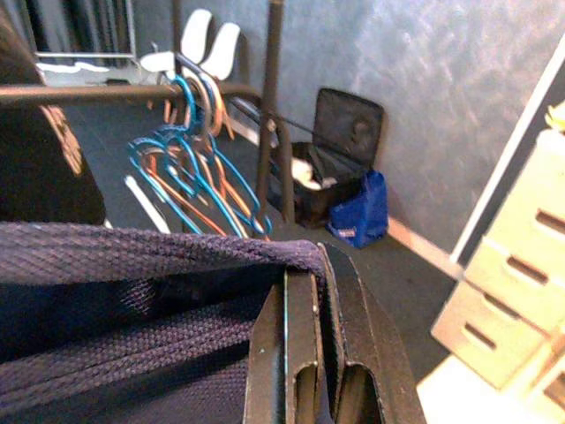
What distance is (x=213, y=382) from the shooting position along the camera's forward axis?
0.308 feet

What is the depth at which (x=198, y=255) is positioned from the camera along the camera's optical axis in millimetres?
72

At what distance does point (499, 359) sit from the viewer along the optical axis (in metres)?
1.022

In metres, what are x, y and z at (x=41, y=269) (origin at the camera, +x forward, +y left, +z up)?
(0.061, 0.042, -0.012)

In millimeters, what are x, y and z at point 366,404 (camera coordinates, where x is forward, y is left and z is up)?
(61, -15, -35)

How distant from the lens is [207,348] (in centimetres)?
8.7

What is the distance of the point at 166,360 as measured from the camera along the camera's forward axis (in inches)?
3.28

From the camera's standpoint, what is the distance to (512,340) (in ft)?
3.226

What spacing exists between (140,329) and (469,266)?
1.122m

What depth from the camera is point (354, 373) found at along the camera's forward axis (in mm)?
63

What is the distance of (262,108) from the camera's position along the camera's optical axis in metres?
0.418

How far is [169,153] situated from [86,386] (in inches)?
13.78

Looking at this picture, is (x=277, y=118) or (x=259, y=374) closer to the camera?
(x=259, y=374)

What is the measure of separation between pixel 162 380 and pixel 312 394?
0.142ft

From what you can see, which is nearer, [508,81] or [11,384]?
[11,384]

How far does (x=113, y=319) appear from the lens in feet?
0.311

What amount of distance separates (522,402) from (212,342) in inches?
51.78

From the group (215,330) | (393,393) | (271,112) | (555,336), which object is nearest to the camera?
(393,393)

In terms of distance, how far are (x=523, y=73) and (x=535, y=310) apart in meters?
0.725

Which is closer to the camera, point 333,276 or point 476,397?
point 333,276

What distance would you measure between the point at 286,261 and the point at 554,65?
1328 millimetres

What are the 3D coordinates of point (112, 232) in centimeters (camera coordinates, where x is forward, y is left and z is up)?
(6.7, 3.2, -0.5)

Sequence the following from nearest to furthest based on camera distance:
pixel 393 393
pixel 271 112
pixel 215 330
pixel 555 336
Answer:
pixel 393 393 < pixel 215 330 < pixel 271 112 < pixel 555 336
